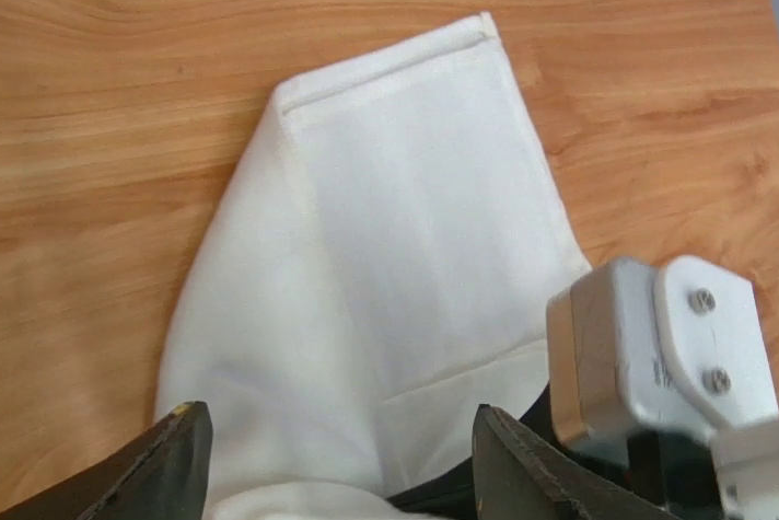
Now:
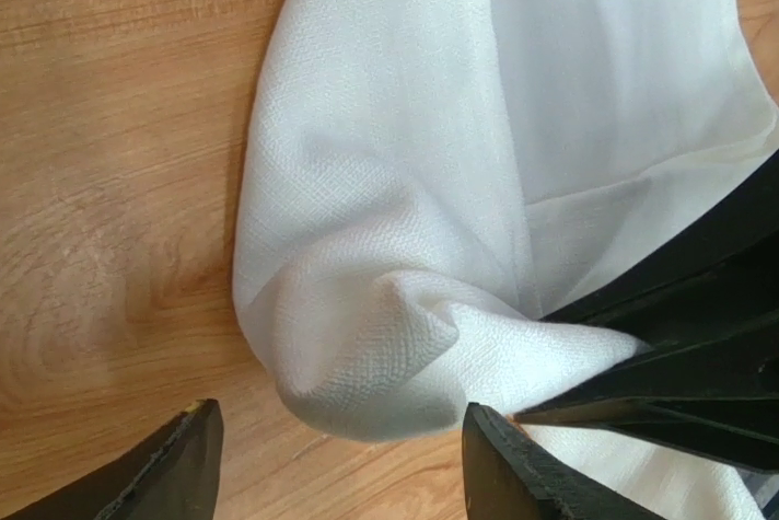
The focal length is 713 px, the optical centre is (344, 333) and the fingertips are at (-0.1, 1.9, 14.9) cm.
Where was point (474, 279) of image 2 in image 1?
[326, 474]
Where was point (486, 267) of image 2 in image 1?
[343, 459]
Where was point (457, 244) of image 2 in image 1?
[313, 448]
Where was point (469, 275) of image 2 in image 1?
[321, 471]
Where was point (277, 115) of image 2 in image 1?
[179, 365]
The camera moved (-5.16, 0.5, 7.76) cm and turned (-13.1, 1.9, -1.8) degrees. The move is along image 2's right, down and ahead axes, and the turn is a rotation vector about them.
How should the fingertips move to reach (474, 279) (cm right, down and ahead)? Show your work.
Match in image 1: (326, 474)
Lens distortion: small
Without the rotation = (326, 474) rotated by (13.1, -1.9, 1.8) degrees = (301, 308)
Parallax in x = 301 - 474 = -173 px
Pixels from centre = 301 - 344 = -43 px
Depth = (focal length × move right - pixels from centre × move ahead) / parallax = (713 × (-5.16) - (-43) × 7.76) / (-173) = (-3679.08 - (-333.68)) / (-173) = -3345.4 / (-173) = 19.3 cm
Right of the camera = (x - centre x) × depth / focal length = (474 - 344) × 19.3 / 713 = 3.5 cm
Down from the camera = (y - centre y) × depth / focal length = (279 - 333) × 19.3 / 713 = -1.5 cm
Offset = (right, down, depth) - fingertips = (3.5, -1.5, 19.3) - (-0.1, 1.9, 14.9) = (3.6, -3.4, 4.4) cm
If I closed now, would that point be between the fingertips? no
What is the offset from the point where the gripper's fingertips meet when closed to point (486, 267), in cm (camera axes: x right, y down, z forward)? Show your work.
Match in image 1: (343, 459)
Lens distortion: small
Without the rotation = (343, 459) rotated by (13.1, -1.9, 1.8) degrees = (318, 294)
Parallax in x = 318 - 486 = -168 px
Pixels from centre = 318 - 344 = -26 px
Depth = (focal length × move right - pixels from centre × move ahead) / parallax = (713 × (-5.16) - (-26) × 7.76) / (-168) = (-3679.08 - (-201.76)) / (-168) = -3477.32 / (-168) = 20.7 cm
Right of the camera = (x - centre x) × depth / focal length = (486 - 344) × 20.7 / 713 = 4.1 cm
Down from the camera = (y - centre y) × depth / focal length = (267 - 333) × 20.7 / 713 = -1.9 cm
Offset = (right, down, depth) - fingertips = (4.1, -1.9, 20.7) - (-0.1, 1.9, 14.9) = (4.2, -3.8, 5.8) cm
If I closed now, would that point be between the fingertips? no
